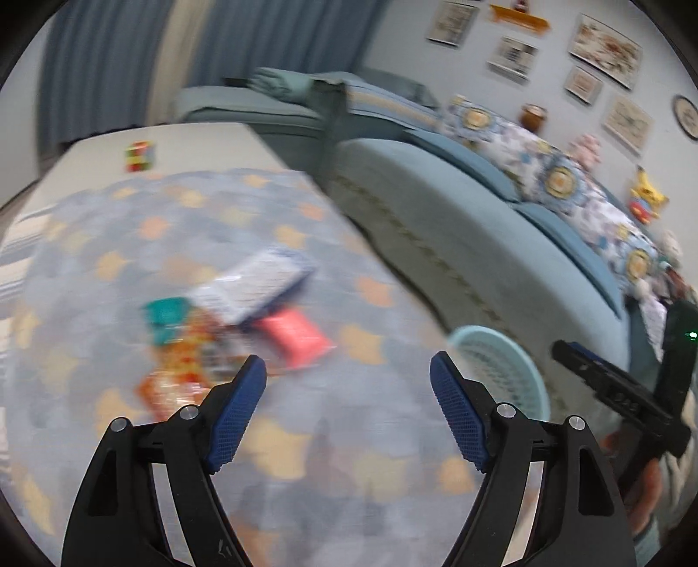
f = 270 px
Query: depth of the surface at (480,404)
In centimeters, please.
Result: about 7.7 cm
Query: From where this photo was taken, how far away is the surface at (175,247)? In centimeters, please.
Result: about 29.5 cm
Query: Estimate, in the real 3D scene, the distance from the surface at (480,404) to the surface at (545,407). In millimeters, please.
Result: about 501 mm
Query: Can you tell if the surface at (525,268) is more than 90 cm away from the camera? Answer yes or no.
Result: no
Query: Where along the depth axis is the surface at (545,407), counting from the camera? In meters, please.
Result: about 0.388 m
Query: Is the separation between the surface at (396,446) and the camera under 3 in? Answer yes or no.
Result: no
